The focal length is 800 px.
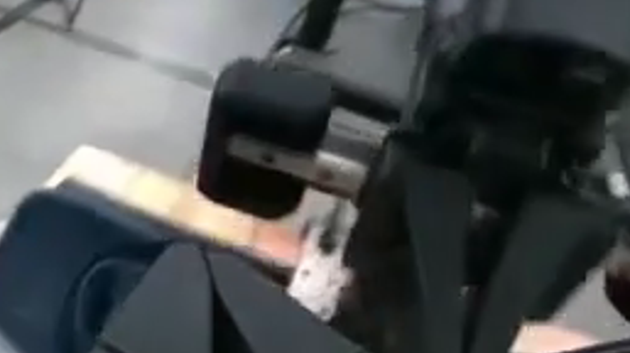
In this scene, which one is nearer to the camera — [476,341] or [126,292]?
[476,341]

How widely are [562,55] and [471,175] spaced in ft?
0.156

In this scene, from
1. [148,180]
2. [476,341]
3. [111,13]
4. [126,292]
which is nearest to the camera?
[476,341]

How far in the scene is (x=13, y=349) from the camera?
1.986ft

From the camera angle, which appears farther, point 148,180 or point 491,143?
point 148,180

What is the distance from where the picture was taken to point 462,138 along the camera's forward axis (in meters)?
0.272

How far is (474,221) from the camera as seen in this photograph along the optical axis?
27.2cm

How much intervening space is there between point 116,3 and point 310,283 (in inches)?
122.86

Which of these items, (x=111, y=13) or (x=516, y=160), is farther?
(x=111, y=13)

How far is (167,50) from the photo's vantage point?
11.468 feet

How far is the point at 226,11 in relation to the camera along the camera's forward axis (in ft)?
13.189

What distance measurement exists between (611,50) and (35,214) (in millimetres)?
513

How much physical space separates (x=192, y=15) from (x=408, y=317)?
12.354ft

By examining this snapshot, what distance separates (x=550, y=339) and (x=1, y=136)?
2.103m

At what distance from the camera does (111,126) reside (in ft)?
9.359

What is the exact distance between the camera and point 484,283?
0.266 m

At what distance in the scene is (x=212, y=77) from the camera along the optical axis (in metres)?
3.391

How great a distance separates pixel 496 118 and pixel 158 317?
0.207 meters

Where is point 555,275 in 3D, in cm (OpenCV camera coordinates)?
(6.9, 2.9, 26.0)

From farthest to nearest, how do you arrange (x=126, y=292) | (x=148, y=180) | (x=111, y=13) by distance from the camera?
(x=111, y=13), (x=148, y=180), (x=126, y=292)

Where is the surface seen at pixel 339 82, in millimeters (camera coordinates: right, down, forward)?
(28, -130, 1117)

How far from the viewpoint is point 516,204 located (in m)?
0.273

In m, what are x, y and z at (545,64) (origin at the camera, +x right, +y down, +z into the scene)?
(0.065, -0.033, 0.252)
